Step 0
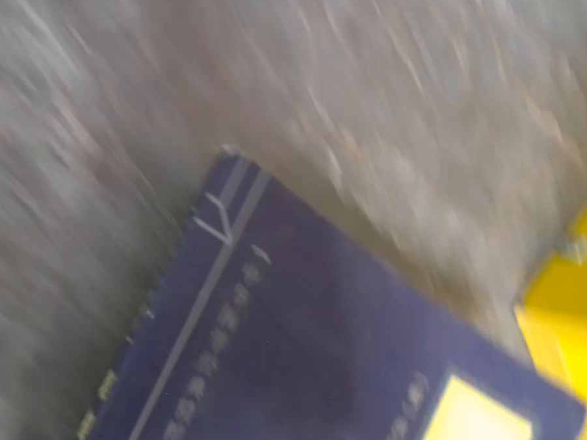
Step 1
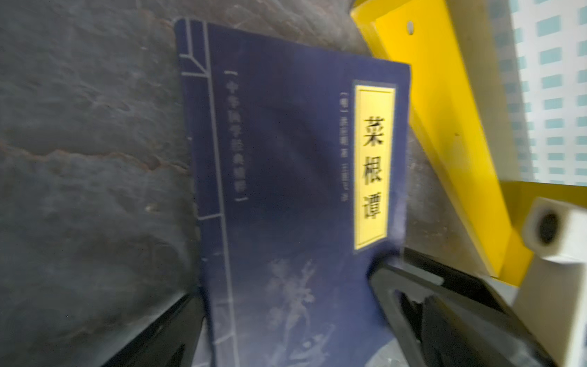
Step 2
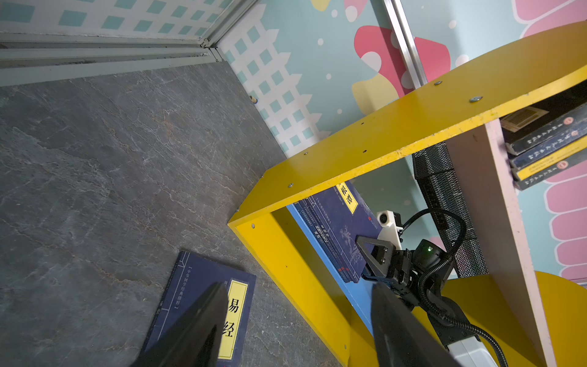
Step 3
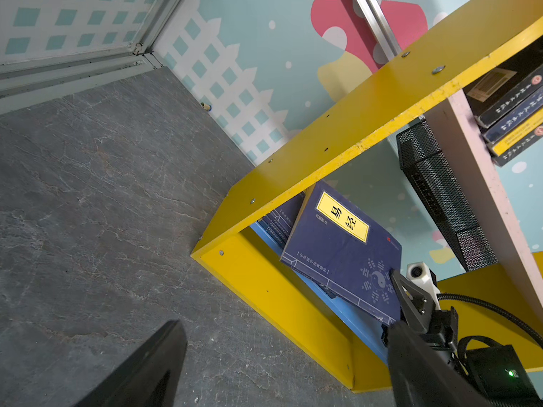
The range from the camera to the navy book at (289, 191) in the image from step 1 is 11.3 cm.
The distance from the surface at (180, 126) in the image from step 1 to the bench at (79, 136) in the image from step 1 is 3.1 cm.
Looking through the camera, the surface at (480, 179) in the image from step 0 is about 18.2 cm away.
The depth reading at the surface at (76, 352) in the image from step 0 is 9.1 cm.
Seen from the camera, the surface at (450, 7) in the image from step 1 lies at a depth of 20.9 cm.
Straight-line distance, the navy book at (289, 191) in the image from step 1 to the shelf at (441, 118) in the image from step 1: 18.9 cm.
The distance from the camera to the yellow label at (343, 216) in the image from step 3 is 35.6 cm.
